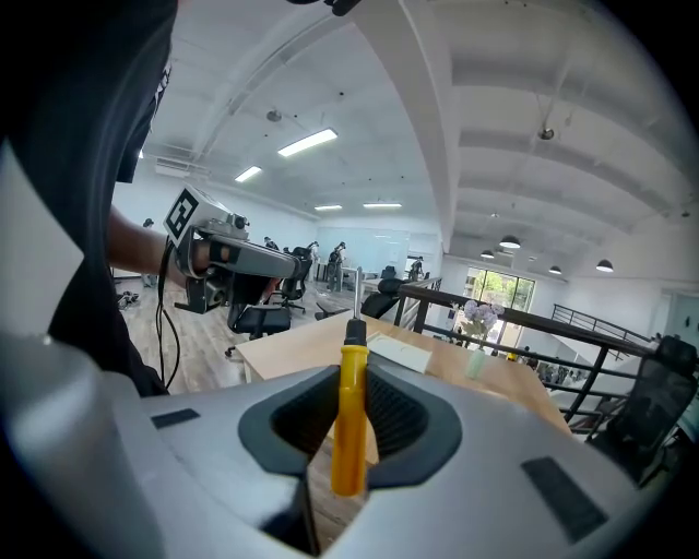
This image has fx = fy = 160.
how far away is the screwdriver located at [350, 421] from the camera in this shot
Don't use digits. ninety millimetres
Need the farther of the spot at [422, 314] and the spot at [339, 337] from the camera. the spot at [422, 314]
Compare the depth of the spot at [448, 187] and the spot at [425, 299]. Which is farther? the spot at [448, 187]
